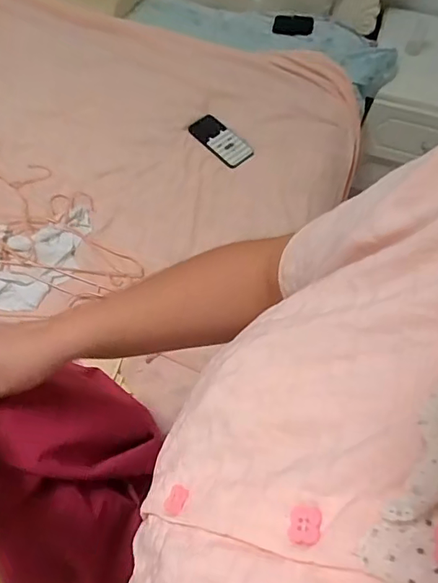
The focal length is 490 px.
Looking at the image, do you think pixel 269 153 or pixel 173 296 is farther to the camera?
pixel 269 153

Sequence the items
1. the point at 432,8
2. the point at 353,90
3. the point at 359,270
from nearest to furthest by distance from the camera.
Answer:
the point at 359,270 → the point at 353,90 → the point at 432,8

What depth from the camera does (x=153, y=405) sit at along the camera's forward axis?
824 mm

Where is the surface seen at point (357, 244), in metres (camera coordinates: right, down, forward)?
(0.073, -0.024, 0.273)

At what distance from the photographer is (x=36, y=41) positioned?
115.2 cm

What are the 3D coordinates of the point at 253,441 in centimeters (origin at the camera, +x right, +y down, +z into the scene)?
(1.6, 7.8, 24.9)

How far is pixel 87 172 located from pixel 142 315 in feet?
2.47

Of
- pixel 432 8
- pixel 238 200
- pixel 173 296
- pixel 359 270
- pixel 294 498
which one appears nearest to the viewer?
pixel 294 498

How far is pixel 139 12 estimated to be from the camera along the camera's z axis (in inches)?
48.47

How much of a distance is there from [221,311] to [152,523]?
18.8 centimetres

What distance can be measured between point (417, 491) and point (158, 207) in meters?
0.93

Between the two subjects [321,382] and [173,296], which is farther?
[173,296]

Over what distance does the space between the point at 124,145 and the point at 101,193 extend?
0.14 metres

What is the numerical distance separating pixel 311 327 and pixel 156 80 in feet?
3.51

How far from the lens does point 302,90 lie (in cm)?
117.7

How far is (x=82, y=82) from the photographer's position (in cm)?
113.1

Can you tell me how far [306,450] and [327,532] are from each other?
0.118 feet

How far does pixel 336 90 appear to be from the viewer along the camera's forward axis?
119.2 centimetres

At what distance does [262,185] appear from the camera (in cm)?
111.3

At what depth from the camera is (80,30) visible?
1.16 metres

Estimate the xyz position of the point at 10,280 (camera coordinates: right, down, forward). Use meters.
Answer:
(-0.404, -0.018, 0.908)

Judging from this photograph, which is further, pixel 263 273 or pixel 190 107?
pixel 190 107

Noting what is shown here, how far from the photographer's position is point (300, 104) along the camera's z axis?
1167 mm
